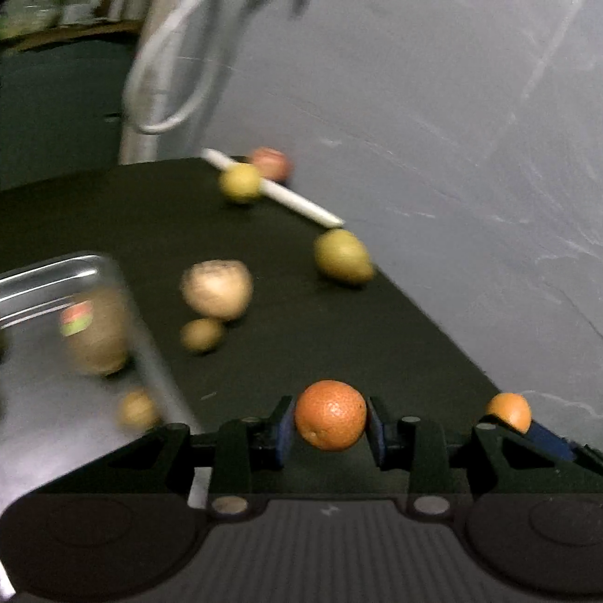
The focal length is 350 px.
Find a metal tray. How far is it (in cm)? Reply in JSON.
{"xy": [49, 417], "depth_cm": 17.5}
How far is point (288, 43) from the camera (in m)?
0.425
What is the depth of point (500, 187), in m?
0.324
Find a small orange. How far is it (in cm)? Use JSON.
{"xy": [330, 421], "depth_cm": 12.9}
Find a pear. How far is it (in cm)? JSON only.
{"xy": [342, 256], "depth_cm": 36.9}
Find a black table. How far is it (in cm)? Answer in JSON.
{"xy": [327, 343], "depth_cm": 33.2}
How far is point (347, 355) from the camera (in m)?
0.332
